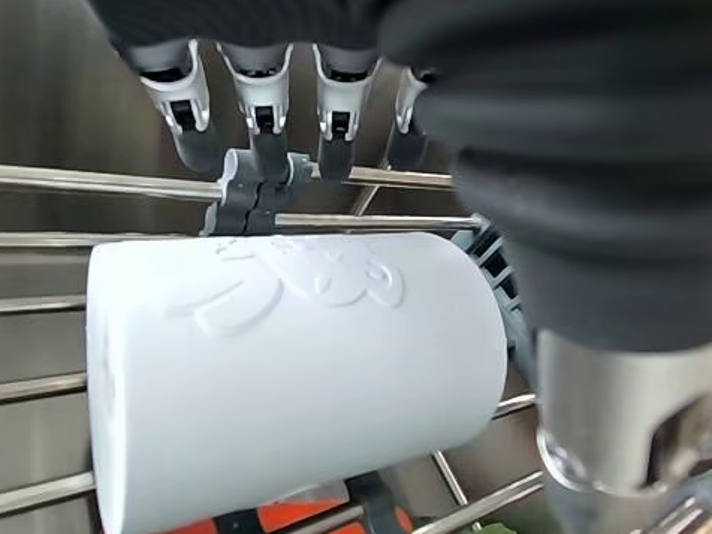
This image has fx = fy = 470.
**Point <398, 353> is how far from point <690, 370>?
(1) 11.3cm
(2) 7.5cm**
2

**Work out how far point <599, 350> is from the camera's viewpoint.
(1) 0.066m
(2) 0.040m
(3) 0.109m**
1

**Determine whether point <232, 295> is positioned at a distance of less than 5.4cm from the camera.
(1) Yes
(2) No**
2

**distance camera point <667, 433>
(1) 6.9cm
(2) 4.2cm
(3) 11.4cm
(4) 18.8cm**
1

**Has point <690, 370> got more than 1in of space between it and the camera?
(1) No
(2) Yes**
2

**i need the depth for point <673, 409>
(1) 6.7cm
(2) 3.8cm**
1

